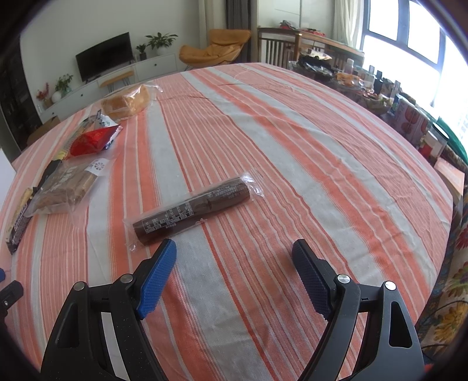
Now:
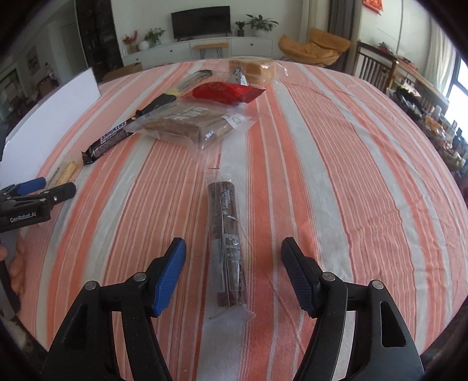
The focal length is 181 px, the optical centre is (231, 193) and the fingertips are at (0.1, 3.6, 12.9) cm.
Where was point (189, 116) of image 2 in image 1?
[62, 182]
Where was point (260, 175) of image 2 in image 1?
[118, 223]
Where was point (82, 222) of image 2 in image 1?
[24, 306]
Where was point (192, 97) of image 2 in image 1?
[71, 156]
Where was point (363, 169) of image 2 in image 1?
[240, 165]
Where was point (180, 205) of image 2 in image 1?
[68, 274]
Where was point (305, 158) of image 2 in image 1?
[164, 184]
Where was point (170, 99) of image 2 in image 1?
[56, 165]
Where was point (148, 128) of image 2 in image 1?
[40, 207]
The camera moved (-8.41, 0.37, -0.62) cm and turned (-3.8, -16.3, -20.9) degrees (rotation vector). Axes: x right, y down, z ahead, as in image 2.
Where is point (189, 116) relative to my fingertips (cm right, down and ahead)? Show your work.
Same point in image 1: (62, 182)
Lens distortion: too large to triangulate
Depth by eye ~ 18.5 cm
Right of the camera ~ -4.6 cm
Down from the camera ~ -8.6 cm
From the fingertips = (right, down, depth) - fingertips = (-4.6, -8.6, 18.5) - (0.1, 3.6, 12.9) = (-4.7, -12.2, 5.6) cm
Is that point where the fingertips would close? no
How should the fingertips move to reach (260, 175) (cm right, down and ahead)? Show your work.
Same point in image 1: (118, 223)
Lens distortion: too large to triangulate
Depth by eye ~ 16.1 cm
Right of the camera = (x - centre x) * depth / focal length = (260 - 231) * 16.1 / 181 = 2.6 cm
Down from the camera = (y - centre y) * depth / focal length = (175 - 193) * 16.1 / 181 = -1.6 cm
From the fingertips = (right, down, depth) - fingertips = (2.6, -1.6, 16.1) - (0.1, 3.6, 12.9) = (2.5, -5.2, 3.2) cm
Is that point where the fingertips would close? no
